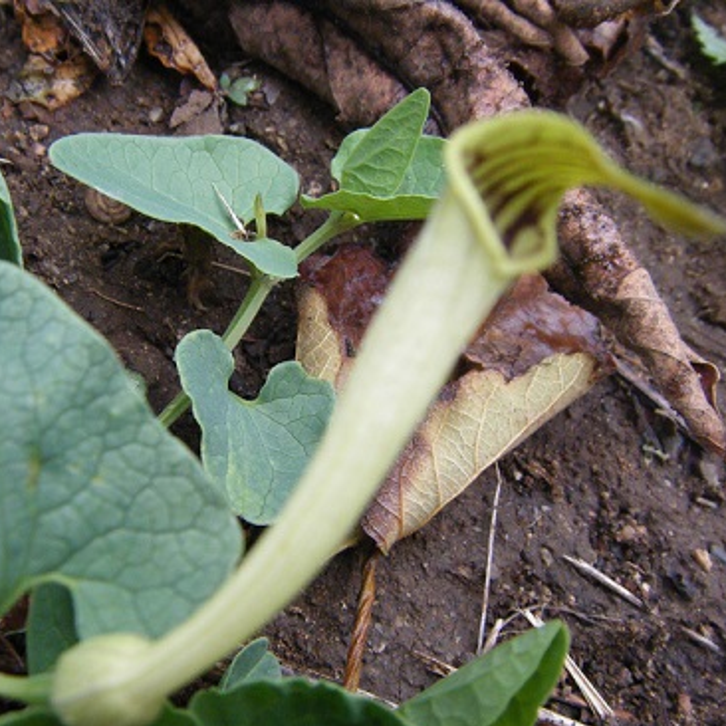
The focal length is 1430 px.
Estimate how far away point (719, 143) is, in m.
0.172
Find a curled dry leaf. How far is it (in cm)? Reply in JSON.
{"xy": [475, 401], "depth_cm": 14.1}
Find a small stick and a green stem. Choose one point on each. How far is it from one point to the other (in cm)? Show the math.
Small stick: at (490, 558), depth ≈ 14.0 cm
Green stem: at (4, 683), depth ≈ 9.4 cm
Gap in the image plane ≈ 3.9 cm
Depth gap = 14.0 - 9.4 = 4.6 cm
Straight-line distance = sqrt(gap in the image plane^2 + depth gap^2) = sqrt(3.9^2 + 4.6^2) = 6.0 cm
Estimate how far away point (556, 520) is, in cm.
14.3
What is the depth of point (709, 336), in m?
0.159
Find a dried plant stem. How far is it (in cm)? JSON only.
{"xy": [605, 582], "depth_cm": 14.0}
